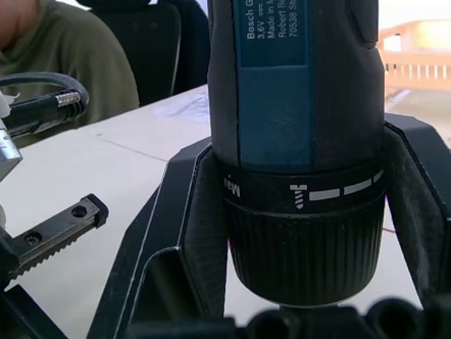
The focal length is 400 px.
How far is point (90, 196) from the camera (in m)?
0.161
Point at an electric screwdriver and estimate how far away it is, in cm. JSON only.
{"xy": [296, 69], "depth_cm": 7.2}
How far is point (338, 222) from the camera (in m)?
0.079
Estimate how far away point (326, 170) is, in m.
0.075
